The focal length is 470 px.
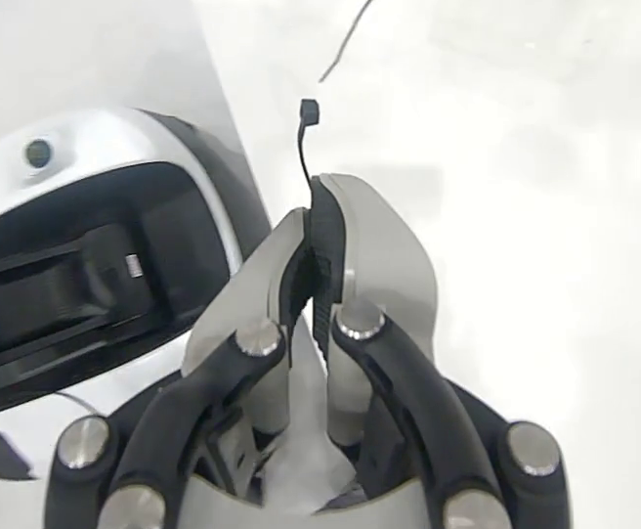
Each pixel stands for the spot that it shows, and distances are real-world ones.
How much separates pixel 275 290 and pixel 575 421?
0.270m

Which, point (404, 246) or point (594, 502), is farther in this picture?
point (594, 502)

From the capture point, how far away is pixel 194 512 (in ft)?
0.212

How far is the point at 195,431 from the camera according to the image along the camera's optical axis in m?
0.075

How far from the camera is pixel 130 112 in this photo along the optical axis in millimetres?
756

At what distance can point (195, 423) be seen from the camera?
0.075 m

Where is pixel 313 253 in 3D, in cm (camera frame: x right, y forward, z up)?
(0.0, 11.6, 0.3)

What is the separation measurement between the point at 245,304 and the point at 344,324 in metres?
0.022

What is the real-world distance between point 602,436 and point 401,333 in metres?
0.273

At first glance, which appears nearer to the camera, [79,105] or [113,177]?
[113,177]

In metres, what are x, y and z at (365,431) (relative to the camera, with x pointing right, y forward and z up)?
(0.010, 0.093, -0.031)

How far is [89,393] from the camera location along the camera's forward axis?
0.747 meters

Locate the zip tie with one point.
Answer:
[311,112]

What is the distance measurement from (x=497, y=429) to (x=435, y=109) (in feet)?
0.818

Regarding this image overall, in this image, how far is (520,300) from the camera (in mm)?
295

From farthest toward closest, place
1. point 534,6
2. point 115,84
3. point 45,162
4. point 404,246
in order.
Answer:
point 115,84
point 45,162
point 534,6
point 404,246

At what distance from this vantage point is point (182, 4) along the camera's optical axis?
1.003 meters

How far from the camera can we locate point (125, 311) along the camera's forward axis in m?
0.841
